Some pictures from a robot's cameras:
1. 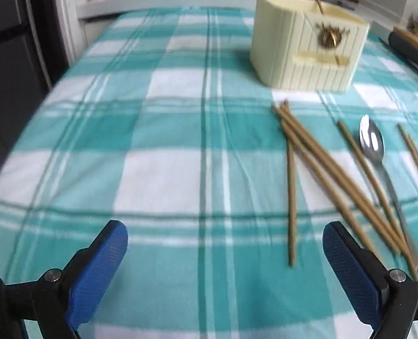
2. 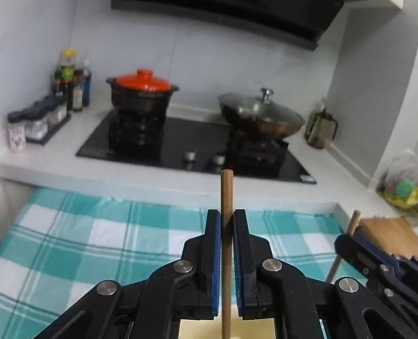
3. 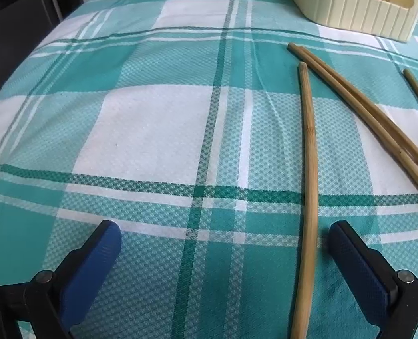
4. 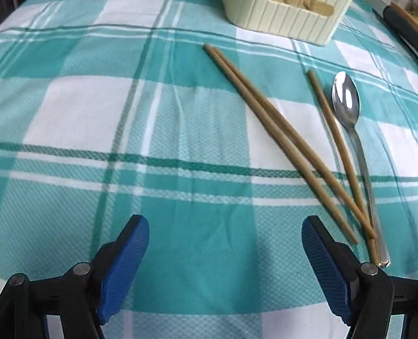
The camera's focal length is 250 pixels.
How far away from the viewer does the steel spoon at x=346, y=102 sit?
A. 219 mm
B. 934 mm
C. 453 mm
A
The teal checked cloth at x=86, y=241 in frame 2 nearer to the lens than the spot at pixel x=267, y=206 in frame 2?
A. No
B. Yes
B
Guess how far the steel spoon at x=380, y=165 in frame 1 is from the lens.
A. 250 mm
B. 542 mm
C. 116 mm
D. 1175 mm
A
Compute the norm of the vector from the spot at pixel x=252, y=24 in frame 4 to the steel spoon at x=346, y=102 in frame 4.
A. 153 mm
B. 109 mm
A
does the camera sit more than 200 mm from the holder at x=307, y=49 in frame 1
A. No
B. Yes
B
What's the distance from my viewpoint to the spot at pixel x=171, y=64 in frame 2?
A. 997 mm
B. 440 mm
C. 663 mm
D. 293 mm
A
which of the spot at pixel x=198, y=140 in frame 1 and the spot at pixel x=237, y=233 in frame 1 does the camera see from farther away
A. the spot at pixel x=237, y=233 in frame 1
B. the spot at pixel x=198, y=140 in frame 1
B
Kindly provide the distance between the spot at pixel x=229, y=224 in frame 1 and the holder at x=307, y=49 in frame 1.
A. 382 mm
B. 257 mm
B
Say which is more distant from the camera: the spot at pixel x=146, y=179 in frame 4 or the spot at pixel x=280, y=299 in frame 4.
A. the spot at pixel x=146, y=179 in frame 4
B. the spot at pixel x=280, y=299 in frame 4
A
